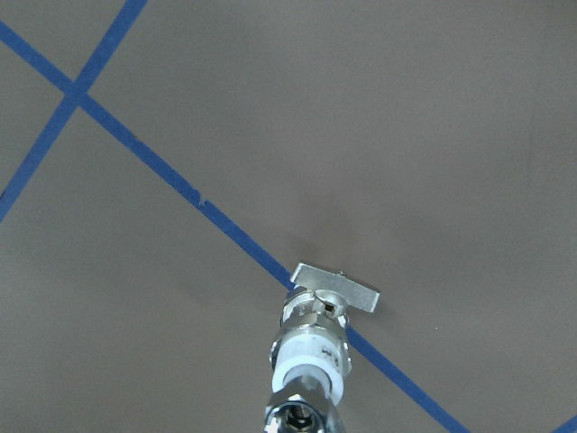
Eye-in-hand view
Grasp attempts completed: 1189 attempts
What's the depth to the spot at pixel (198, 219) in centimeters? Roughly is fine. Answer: 28 centimeters
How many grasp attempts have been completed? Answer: 1189 grasp attempts have been completed.
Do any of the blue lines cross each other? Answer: Yes, they do.
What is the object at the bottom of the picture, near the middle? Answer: It is a shiny silver and white cylindrical metal rod or tool with a flat bar across its far end.
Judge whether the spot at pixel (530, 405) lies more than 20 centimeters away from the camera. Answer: yes
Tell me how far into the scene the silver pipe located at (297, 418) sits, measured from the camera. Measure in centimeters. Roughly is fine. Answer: 17 centimeters
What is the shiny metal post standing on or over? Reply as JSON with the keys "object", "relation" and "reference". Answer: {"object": "metal post", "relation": "over", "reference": "blue line"}
